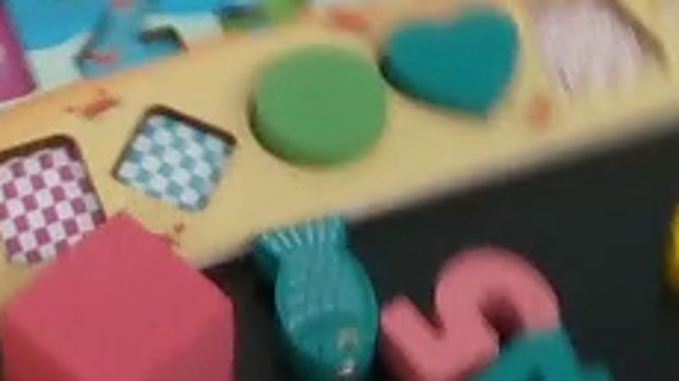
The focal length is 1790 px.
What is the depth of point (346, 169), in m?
0.439
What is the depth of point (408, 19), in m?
0.475
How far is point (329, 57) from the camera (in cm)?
46.0
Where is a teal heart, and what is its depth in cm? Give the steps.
Location: (450, 63)
Opposite edges: (389, 42), (516, 67)
Apparent size = √((516 − 389)² + (67 − 42)²) = 129 px
True size ≈ 3.4 cm
Distance = focal length × true size ÷ apparent size = 1790 × 3.4 ÷ 129 = 47.2 cm
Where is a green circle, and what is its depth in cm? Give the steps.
Location: (320, 101)
Opposite edges: (252, 104), (385, 104)
Apparent size = 385 − 252 = 133 px
True size ≈ 3.3 cm
Distance = focal length × true size ÷ apparent size = 1790 × 3.3 ÷ 133 = 44.4 cm
